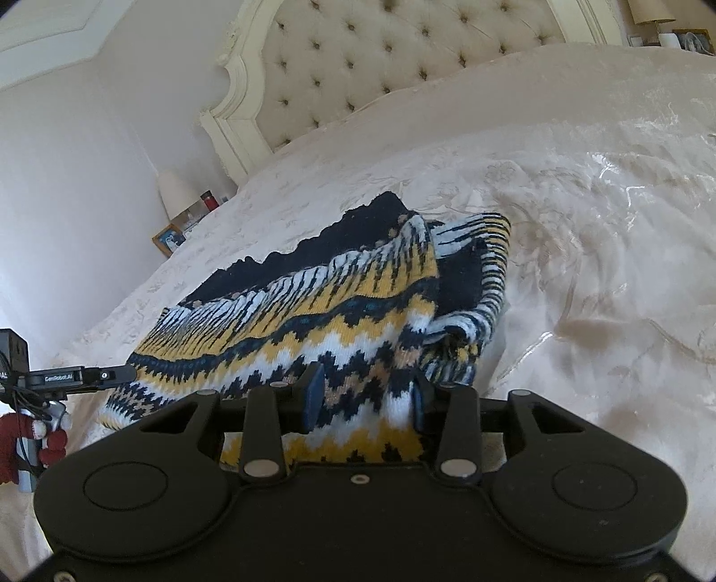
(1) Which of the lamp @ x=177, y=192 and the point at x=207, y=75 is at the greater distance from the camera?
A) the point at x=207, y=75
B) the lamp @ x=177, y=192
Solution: B
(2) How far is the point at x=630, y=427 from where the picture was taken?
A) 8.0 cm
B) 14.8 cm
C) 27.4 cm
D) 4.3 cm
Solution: A
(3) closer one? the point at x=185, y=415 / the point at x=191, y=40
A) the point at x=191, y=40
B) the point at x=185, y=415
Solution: B
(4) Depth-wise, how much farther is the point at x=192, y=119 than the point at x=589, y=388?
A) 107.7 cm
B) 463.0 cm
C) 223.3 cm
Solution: A
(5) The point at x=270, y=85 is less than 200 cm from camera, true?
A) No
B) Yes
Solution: B
